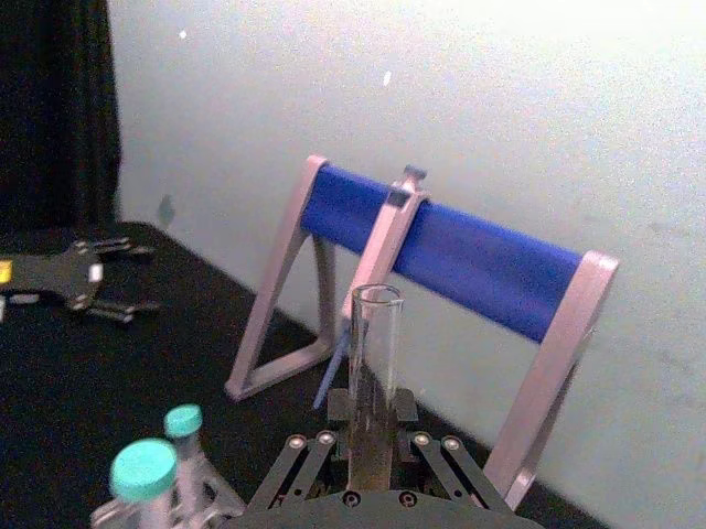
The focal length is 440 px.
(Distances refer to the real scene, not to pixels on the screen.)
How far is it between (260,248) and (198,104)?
0.276 m

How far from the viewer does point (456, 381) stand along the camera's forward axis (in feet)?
1.662

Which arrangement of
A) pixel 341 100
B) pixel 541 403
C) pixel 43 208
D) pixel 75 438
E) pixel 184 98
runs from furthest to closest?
pixel 43 208 > pixel 184 98 > pixel 341 100 > pixel 75 438 > pixel 541 403

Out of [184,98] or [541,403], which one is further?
[184,98]

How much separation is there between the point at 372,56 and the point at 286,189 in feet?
0.737

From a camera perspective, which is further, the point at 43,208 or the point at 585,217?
the point at 43,208

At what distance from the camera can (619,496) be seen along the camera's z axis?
1.346 feet

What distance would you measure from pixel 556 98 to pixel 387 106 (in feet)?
0.605

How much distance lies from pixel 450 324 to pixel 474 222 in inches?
7.32

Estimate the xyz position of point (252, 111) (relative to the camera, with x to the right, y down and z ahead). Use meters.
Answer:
(-0.149, -0.231, 0.654)

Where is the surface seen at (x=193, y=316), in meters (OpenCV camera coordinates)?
(-0.228, 0.076, 0.630)

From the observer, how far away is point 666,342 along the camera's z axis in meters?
0.364

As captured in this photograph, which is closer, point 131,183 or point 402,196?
point 402,196

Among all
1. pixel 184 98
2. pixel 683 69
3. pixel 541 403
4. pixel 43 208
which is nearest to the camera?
pixel 541 403

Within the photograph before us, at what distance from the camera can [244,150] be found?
68.4cm

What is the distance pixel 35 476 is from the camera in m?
0.362

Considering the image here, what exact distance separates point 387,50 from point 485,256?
0.935 feet

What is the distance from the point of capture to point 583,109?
0.371 m

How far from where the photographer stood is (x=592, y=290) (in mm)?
282

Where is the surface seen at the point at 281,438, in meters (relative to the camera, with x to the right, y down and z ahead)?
(-0.071, 0.179, 0.447)

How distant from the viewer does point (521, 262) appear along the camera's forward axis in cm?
31.6

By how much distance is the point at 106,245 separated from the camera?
1.478 ft

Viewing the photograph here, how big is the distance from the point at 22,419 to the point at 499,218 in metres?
0.505
